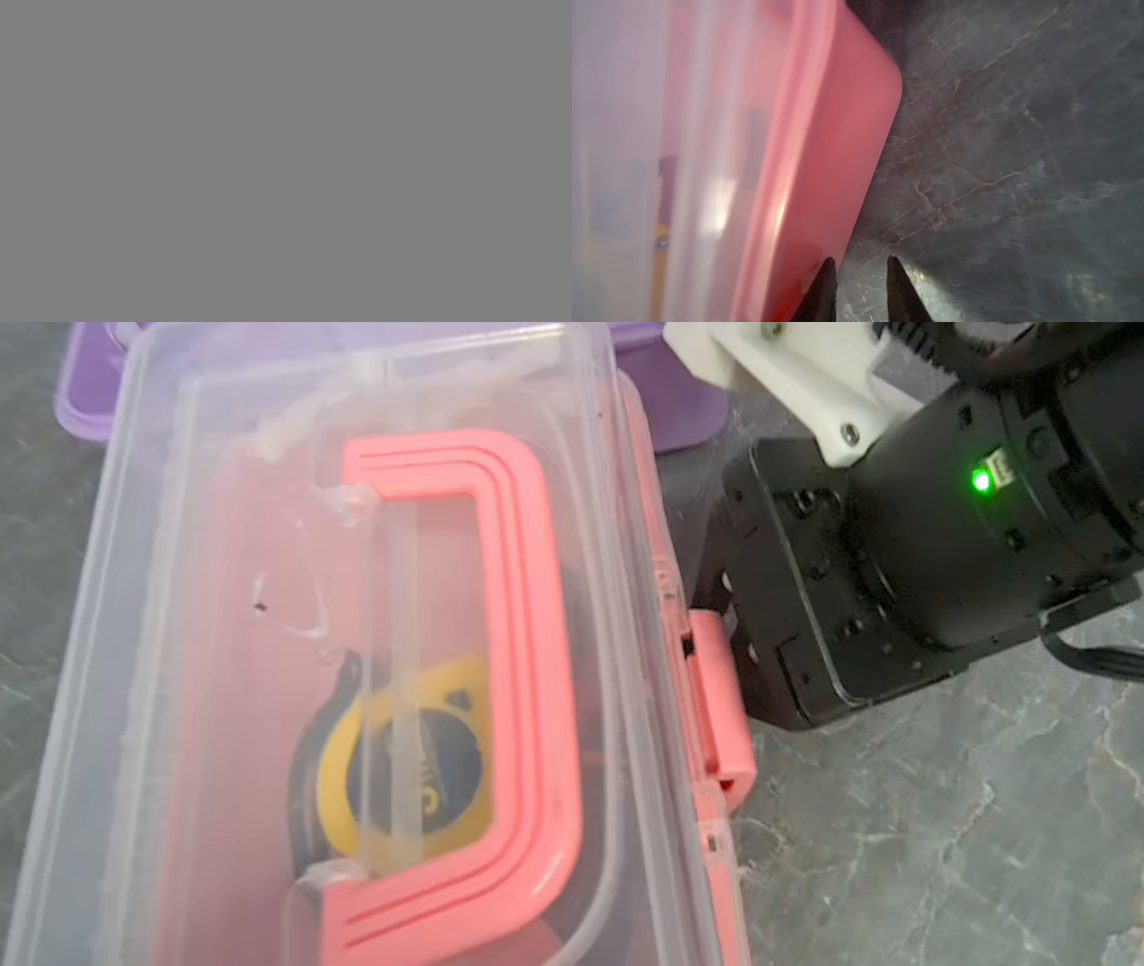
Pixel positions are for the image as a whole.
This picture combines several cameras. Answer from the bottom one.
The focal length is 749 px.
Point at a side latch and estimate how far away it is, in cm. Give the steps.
Position in the image: (719, 710)
Edges: (706, 610), (737, 807)
Apparent size = √((737 - 706)² + (807 - 610)²) = 199 px
True size ≈ 5.0 cm
Depth = focal length × true size / apparent size = 749 × 5.0 / 199 = 18.8 cm
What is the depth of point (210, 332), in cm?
21.8
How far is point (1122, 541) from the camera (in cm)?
14.2
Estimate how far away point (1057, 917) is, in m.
0.262
